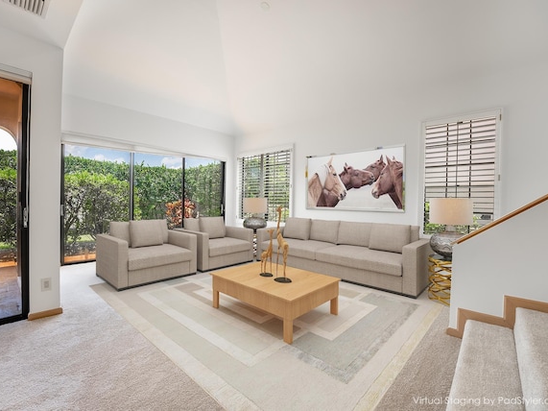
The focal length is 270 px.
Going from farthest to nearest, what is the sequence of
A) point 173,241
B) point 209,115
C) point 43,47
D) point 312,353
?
point 209,115 → point 173,241 → point 43,47 → point 312,353

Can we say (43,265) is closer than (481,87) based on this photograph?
Yes

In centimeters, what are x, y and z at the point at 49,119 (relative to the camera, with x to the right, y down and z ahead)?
(-220, -84, 260)

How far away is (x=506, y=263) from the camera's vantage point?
222cm

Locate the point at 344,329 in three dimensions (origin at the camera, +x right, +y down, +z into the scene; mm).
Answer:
(619, 1109, 2467)

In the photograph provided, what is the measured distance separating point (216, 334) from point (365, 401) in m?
1.24

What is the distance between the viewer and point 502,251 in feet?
7.39

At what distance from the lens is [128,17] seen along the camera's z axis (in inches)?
133

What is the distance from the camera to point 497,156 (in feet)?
11.4

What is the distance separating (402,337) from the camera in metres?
2.38

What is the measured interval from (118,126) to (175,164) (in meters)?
1.30

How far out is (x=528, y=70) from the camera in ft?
10.8

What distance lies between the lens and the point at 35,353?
77.0 inches

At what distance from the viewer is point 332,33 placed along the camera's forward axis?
3.59 metres

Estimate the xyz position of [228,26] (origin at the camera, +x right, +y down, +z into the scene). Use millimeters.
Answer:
(-667, -2614, 3976)

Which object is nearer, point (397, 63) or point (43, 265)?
point (43, 265)

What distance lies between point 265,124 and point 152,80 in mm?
2310

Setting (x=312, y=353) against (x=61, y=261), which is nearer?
(x=312, y=353)

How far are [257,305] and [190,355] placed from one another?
698 millimetres

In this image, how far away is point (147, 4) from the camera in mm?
3305

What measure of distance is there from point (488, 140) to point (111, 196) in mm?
5903

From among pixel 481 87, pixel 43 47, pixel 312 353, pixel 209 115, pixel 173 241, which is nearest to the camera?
pixel 312 353

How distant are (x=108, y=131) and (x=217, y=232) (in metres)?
2.56
